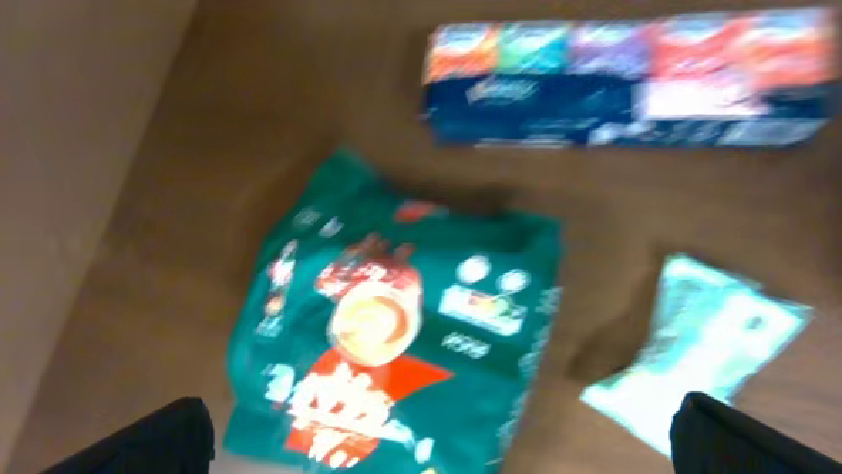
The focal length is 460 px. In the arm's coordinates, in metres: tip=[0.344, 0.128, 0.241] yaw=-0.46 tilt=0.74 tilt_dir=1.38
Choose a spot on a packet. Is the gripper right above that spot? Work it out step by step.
Packet: at (390, 335)
Going straight down, the gripper lands at: (524, 392)
Error right in the image: about -0.083 m
Error up in the image: about 0.034 m
Image right, in the arm's axes = (cos(yaw), sin(yaw)) = (cos(-0.46), sin(-0.46)) = (0.896, -0.444)
Image up, in the arm's axes = (-sin(yaw), cos(yaw)) = (0.444, 0.896)
Move = error right * image right + error up * image up = -0.083 * (0.896, -0.444) + 0.034 * (0.444, 0.896) = (-0.059, 0.067) m
Goal = tip + move = (0.344, 0.128) + (-0.059, 0.067) = (0.285, 0.195) m
Distance to move = sqrt((-0.059)^2 + 0.067^2) = 0.089 m
Lined up (within 0.02 m)? 0.089 >= 0.02, so no
